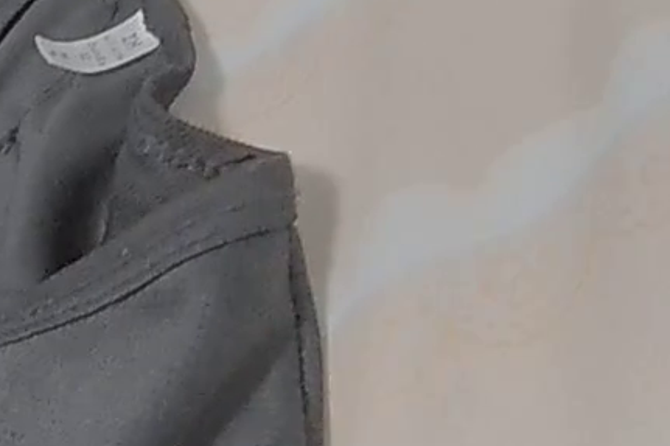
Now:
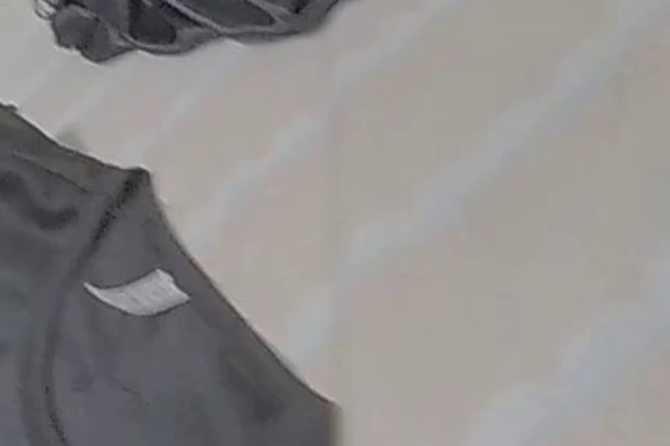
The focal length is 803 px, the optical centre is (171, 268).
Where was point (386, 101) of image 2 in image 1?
out of view
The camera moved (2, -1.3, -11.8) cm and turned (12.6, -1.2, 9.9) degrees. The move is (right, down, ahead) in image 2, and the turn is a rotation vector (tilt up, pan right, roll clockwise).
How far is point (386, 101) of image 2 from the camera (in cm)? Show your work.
In image 1: out of view, so can't triangulate
Depth by eye ~ 27.8 cm
